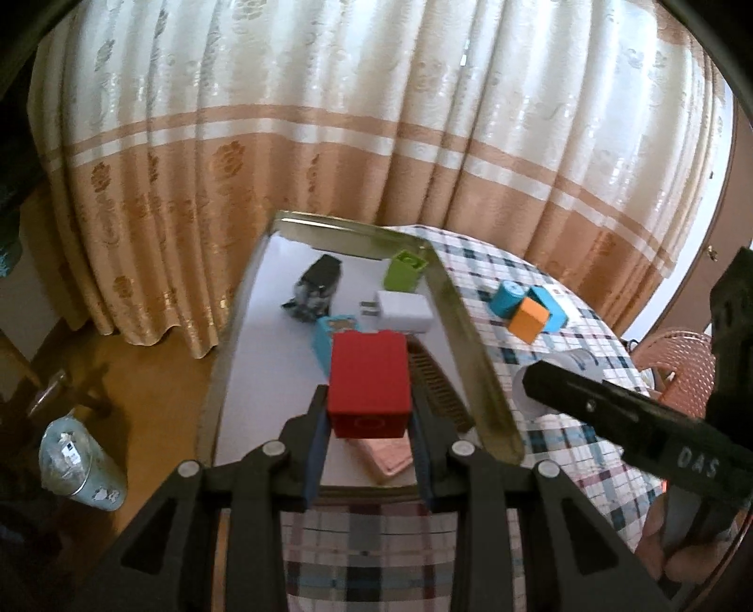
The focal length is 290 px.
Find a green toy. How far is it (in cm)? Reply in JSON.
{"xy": [406, 266], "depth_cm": 29.1}
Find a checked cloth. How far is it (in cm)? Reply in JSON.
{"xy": [388, 557], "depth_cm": 13.1}
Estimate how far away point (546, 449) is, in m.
0.212
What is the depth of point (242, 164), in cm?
48.2
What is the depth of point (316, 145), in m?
0.420
